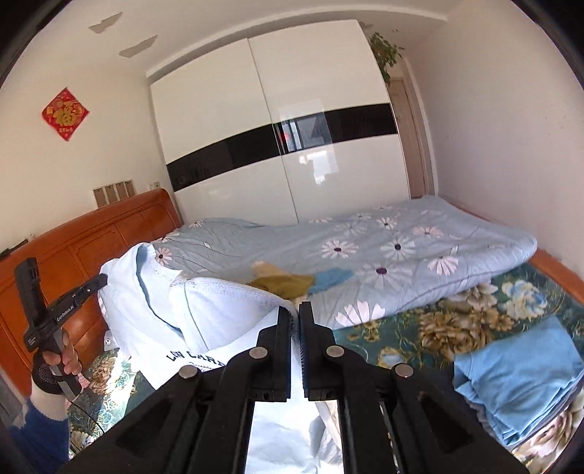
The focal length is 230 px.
Tell me the distance from the viewpoint to pixel <361, 331>. Report lengths in centimeters. Answer: Somewhere near 58.8 cm.
What's the camera's distance to pixel <285, 104>? Report lengths in centimeters. Answer: Estimated at 153.6 cm.
Camera-to-white sliding wardrobe located at <277, 145> range? Report lengths in centimeters. Answer: The camera is 168.3 cm from the white sliding wardrobe located at <277, 145>.
Pixel <463, 242> or pixel <414, 156>, farther from camera? Answer: Pixel <414, 156> is the more distant one.
how about pixel <261, 245>, is it farther than 200 cm from the camera Answer: No.
Please tell me whether pixel <379, 307> or pixel <275, 375> is farther from the camera. Answer: That would be pixel <379, 307>.
Q: distance between pixel <463, 242> and the white sliding wardrobe located at <277, 145>? Report lengths in centimeters. Answer: approx 150.5 cm
